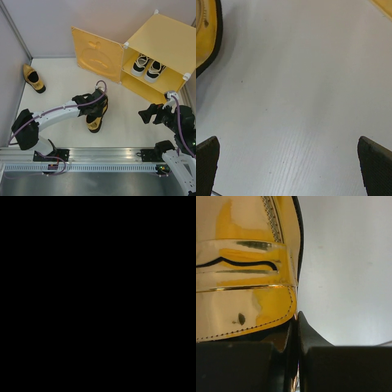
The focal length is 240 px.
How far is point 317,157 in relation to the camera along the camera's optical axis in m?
0.370

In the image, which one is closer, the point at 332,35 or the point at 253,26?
the point at 332,35

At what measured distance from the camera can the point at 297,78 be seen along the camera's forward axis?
42.5 centimetres

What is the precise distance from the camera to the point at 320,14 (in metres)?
0.449

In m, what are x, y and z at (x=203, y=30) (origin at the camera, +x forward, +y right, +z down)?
(0.425, -0.161, -0.121)

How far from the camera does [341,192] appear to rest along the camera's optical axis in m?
0.342

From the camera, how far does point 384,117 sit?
13.93 inches

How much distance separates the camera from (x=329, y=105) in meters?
0.390

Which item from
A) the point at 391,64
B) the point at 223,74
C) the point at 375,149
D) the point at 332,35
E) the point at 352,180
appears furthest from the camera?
the point at 223,74

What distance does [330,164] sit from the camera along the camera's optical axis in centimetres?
36.0

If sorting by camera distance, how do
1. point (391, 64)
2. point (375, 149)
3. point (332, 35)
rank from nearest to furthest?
point (375, 149) < point (391, 64) < point (332, 35)

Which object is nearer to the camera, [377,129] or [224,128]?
[377,129]

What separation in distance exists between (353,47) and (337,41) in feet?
0.102

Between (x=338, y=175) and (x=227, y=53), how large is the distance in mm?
327

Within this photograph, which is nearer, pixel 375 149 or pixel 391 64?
pixel 375 149

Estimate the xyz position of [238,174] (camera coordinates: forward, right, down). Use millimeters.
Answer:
(408, -96, 133)

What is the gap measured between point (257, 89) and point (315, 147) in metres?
0.157

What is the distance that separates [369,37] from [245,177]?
318 millimetres

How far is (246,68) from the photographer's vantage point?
0.470 meters

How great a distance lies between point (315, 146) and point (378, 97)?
123 millimetres

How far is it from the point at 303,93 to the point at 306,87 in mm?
12

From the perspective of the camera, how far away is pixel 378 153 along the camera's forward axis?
0.113 m

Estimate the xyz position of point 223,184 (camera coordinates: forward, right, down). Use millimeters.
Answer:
(412, -124, 154)
